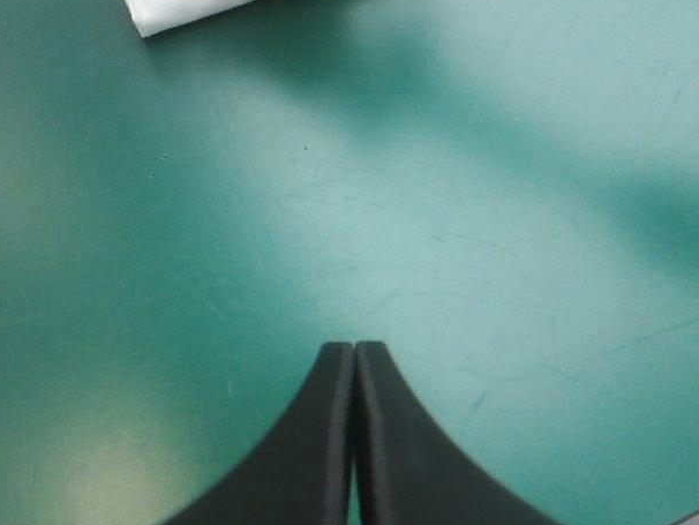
Question: Does the point at (475,165) lie beyond 880mm of the camera?
Answer: no

Question: What's the z-distance of the point at (90,511) from the camera? Use a full sentence.
Answer: The range from the camera to the point at (90,511) is 323mm.

Question: How far off is the point at (474,149) from whoever took this picture? Use a full sentence.
Answer: The point at (474,149) appears at a camera distance of 355mm.

Question: How far does the camera sit from the point at (155,337)? Use a full sentence.
Answer: The point at (155,337) has a depth from the camera of 338mm.

Question: distance from camera to the point at (600,504)? Use a full sentence.
Answer: Relative to the camera, the point at (600,504) sits at a depth of 320mm.

